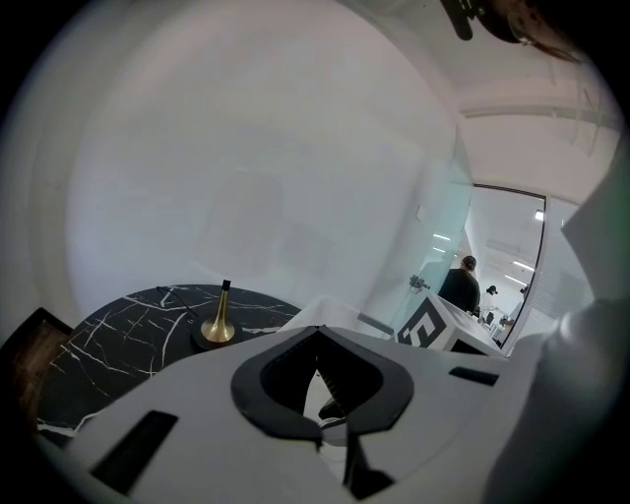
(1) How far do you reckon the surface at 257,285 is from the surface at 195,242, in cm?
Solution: 29.3
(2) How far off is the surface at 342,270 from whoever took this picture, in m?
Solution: 0.752
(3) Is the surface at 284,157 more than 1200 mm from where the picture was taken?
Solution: No
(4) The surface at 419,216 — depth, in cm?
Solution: 89.5
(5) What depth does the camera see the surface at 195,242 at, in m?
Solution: 0.445
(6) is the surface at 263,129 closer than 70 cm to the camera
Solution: Yes
